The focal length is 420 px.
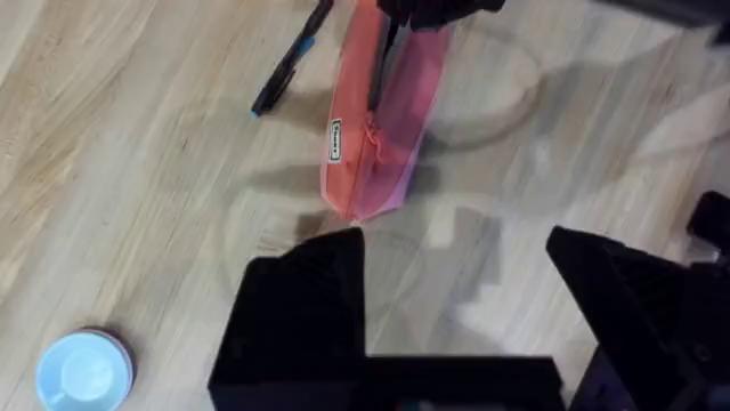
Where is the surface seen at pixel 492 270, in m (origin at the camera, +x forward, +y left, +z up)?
(0.395, -0.124, -0.057)

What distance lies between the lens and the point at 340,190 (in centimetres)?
34.0

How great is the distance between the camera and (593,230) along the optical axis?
39.9cm

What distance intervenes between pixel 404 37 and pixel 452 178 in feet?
0.464

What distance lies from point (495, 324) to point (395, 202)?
0.500ft

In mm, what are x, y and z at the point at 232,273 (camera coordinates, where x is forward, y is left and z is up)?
(386, 120, -59)

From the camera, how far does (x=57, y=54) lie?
1.254 feet

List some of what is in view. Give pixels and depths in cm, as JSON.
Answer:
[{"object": "pen", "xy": [283, 74], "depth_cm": 38.3}, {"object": "bag", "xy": [376, 126], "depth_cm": 30.5}, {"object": "white label", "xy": [337, 142], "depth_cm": 34.0}, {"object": "light blue cap", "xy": [79, 371], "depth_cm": 37.0}]

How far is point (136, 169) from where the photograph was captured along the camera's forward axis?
38.4 centimetres

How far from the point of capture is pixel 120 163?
38.3cm

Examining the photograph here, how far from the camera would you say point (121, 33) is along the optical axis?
38.5 cm

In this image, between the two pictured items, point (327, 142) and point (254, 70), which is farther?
point (254, 70)

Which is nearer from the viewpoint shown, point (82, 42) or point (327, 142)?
point (327, 142)

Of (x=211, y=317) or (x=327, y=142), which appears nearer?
(x=327, y=142)

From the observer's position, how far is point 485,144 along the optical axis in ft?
1.300

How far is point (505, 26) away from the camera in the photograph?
398 mm

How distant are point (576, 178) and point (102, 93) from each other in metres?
0.453

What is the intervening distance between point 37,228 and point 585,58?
0.539 metres
